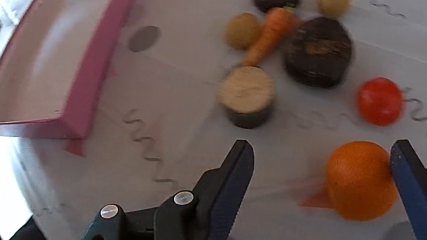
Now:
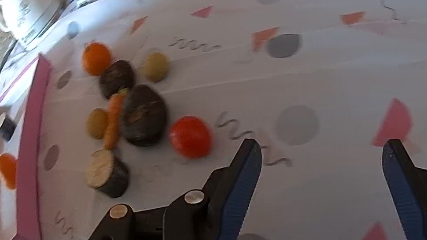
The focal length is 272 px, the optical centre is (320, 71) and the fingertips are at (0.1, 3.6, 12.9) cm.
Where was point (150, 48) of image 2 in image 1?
out of view
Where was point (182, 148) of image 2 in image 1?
[370, 110]
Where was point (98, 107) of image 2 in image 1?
[249, 12]
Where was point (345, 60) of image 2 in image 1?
out of view
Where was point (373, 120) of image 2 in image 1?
out of view
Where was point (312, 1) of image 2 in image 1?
out of view
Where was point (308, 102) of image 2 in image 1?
out of view
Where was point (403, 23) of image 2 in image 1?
out of view
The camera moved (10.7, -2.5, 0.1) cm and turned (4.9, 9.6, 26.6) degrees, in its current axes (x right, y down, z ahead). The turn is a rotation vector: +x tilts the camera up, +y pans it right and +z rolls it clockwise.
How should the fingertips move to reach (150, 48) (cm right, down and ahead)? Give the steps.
Match in image 1: out of view, so can't triangulate
Depth by eye ≈ 25.6 cm
Right of the camera ≈ -18.8 cm
Down from the camera ≈ -2.6 cm
Offset = (right, down, depth) - fingertips = (-18.8, -2.6, 25.6) - (0.1, 3.6, 12.9) = (-18.9, -6.2, 12.7) cm
Between the fingers? no
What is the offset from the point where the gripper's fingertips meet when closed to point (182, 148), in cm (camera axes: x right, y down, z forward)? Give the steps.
Match in image 1: (370, 110)
Lens distortion: too large to triangulate
Depth by eye ≈ 15.8 cm
Right of the camera ≈ -9.1 cm
Down from the camera ≈ 5.1 cm
Offset = (right, down, depth) - fingertips = (-9.1, 5.1, 15.8) - (0.1, 3.6, 12.9) = (-9.2, 1.5, 2.9) cm
Between the fingers? no
